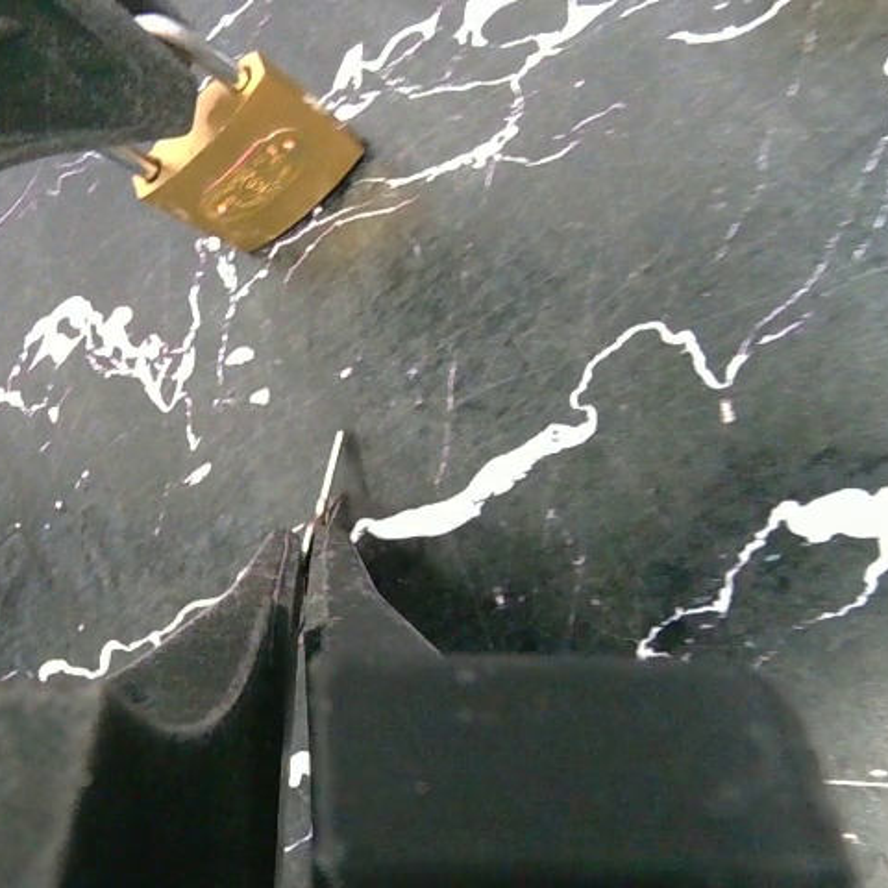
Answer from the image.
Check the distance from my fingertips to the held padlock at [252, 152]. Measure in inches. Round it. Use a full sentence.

From the end effector fingertips to the held padlock at [252, 152] it is 3 in.

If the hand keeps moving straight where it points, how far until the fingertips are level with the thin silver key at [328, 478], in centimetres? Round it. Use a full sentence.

Along the tool axis, the thin silver key at [328, 478] sits beyond the tool tip by 2 cm.

